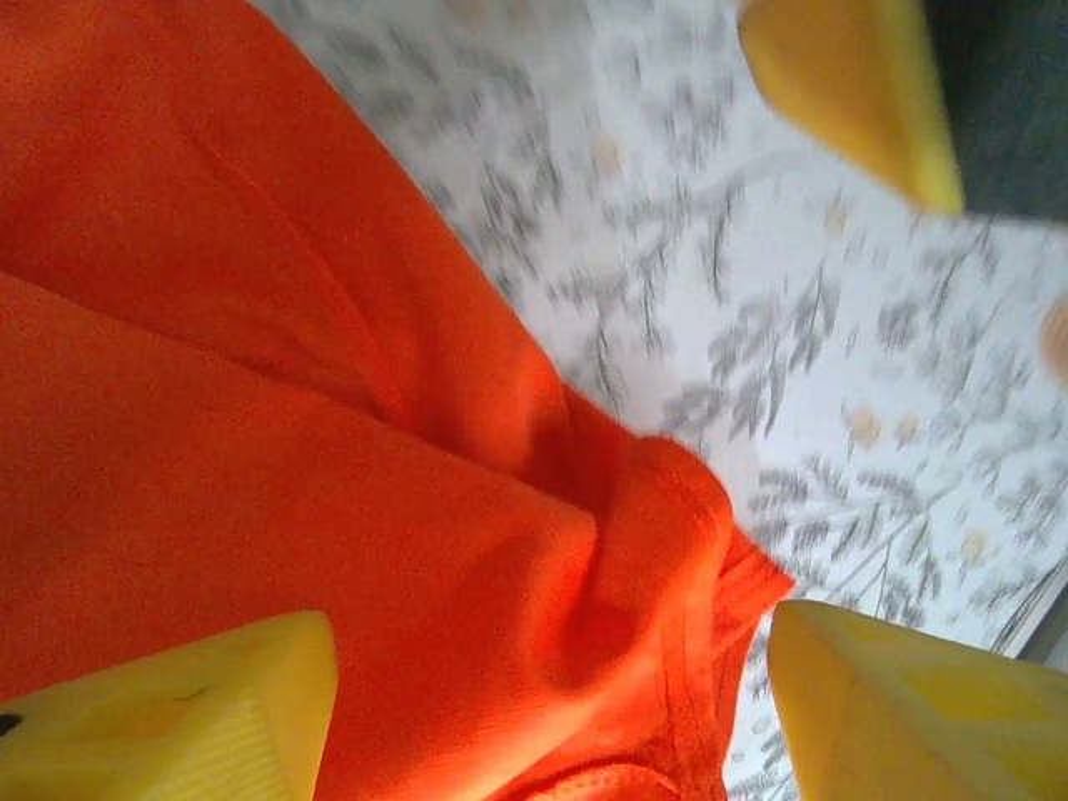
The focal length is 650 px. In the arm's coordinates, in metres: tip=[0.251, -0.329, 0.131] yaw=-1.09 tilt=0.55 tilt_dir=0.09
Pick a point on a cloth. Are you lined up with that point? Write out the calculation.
Cloth: at (276, 404)
Spot straight below the gripper: (491, 562)
Gap right in the image ≈ -0.054 m
Gap up in the image ≈ 0.039 m
Image right, in the arm's axes = (cos(yaw), sin(yaw)) = (cos(-1.09), sin(-1.09)) = (0.462, -0.887)
Image up, in the arm's axes = (-sin(yaw), cos(yaw)) = (0.887, 0.462)
Move = gap right × image right + gap up × image up = -0.054 × (0.462, -0.887) + 0.039 × (0.887, 0.462) = (0.010, 0.066) m
New position = tip + move = (0.251, -0.329) + (0.010, 0.066) = (0.261, -0.263) m
Length of the move = √(0.010² + 0.066²) = 0.067 m
Lined up (within 0.02 m)? 0.067 ≥ 0.02, so no
